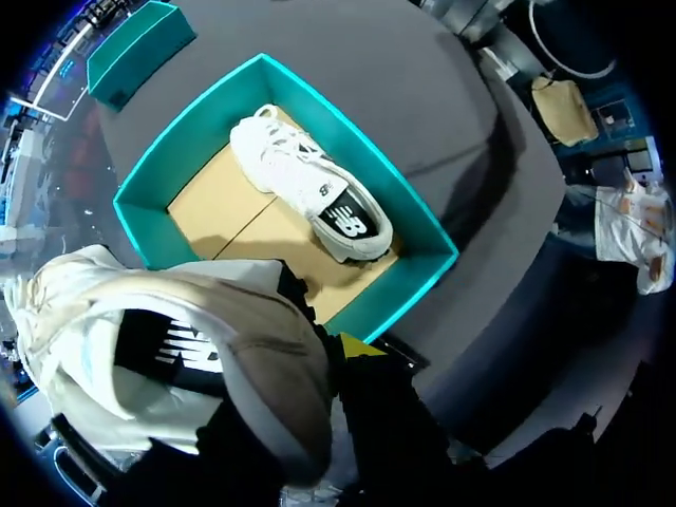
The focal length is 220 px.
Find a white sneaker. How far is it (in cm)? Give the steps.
Position in the image: (312, 195)
Edges: (292, 208), (334, 163)
Size in the image = √((334 − 292)² + (208 − 163)²) = 62 px
Real size ≈ 7.4 cm
Depth = focal length × real size / size in the image = 220 × 7.4 / 62 = 26.3 cm
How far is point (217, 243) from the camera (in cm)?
34.6
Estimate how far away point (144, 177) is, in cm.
22.6
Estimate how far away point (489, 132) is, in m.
0.36
